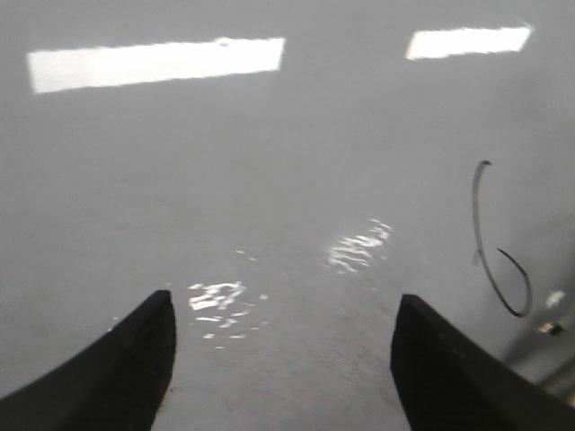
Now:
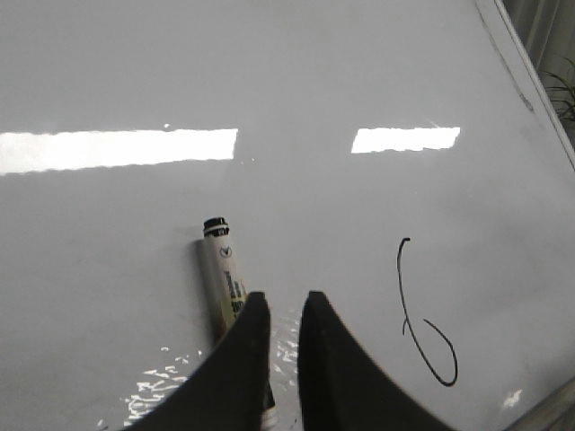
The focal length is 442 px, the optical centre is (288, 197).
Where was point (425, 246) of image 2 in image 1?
[507, 171]
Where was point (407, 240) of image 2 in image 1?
[487, 163]
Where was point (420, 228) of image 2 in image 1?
[502, 150]
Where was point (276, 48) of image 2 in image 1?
out of view
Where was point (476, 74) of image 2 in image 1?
out of view
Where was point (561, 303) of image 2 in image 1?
out of view
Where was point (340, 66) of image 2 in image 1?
out of view
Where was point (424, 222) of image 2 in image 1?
[507, 143]
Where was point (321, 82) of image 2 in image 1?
out of view
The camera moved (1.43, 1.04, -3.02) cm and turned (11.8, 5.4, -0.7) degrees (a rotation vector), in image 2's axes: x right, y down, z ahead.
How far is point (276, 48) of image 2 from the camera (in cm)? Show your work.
In image 1: out of view, so can't triangulate
Depth by eye ≈ 37.4 cm
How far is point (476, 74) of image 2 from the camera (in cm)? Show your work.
In image 1: out of view, so can't triangulate
Depth by eye ≈ 53.7 cm
